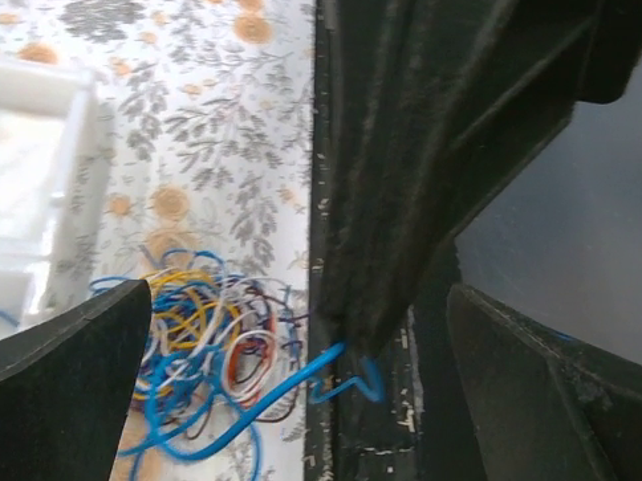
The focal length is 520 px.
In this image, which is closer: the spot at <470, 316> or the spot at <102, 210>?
The spot at <470, 316>
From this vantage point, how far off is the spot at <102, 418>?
114 mm
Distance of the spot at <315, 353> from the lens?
394 mm
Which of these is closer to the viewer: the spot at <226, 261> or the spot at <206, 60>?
The spot at <226, 261>
